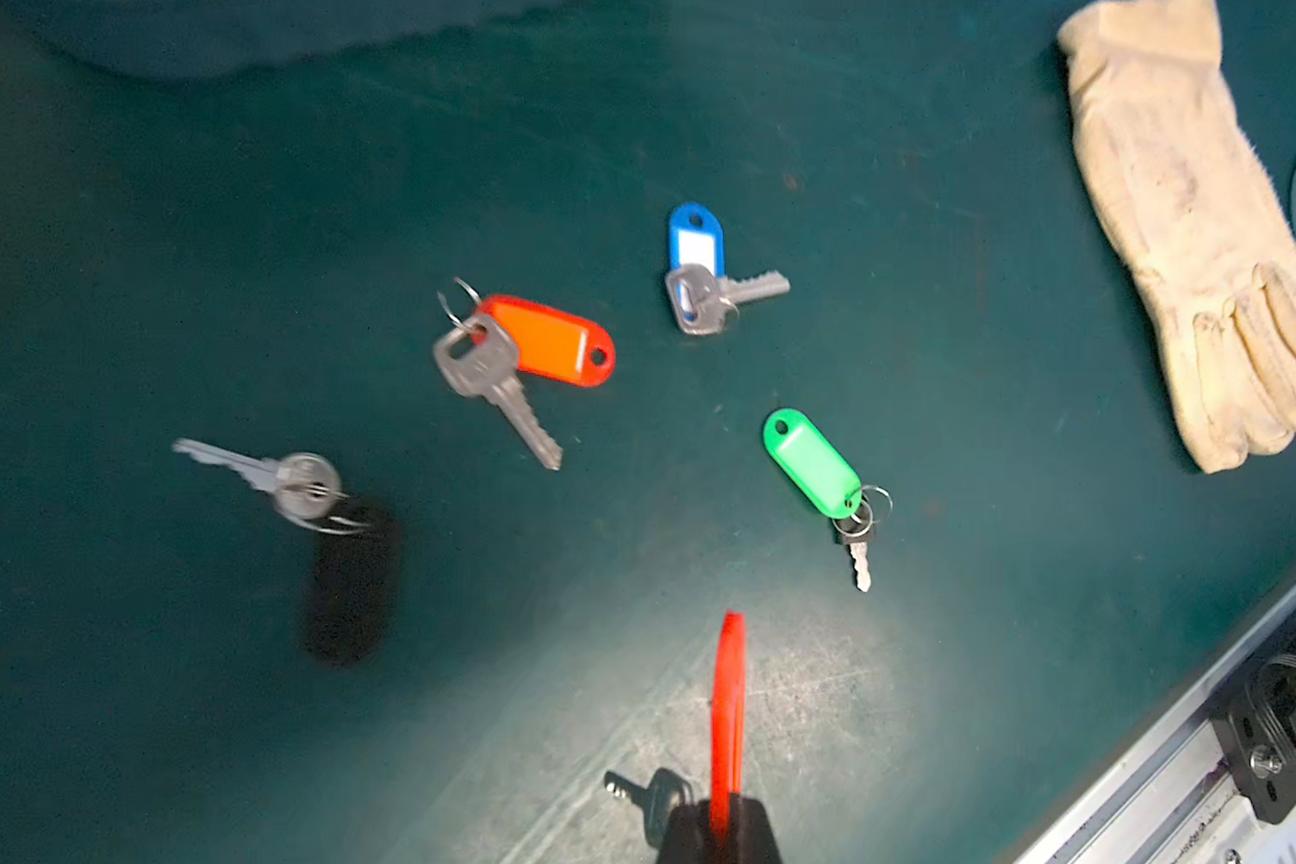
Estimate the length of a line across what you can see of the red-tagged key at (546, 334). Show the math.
Physical size ≈ 2.2 cm
Endpoints: (536, 374), (553, 308)
Size in the image = √((553 - 536)² + (374 - 308)²) = 68 px
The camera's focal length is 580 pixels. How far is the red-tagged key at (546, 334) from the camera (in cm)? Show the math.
Distance from the camera = focal length · physical size / size in the image = 580 · 2.2 / 68 = 18.8 cm
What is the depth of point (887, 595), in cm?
23.9
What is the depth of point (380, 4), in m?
0.17
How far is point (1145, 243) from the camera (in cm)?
30.0
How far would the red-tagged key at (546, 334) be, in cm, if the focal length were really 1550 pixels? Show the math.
Distance from the camera = focal length · physical size / size in the image = 1550 · 2.2 / 68 = 50.1 cm
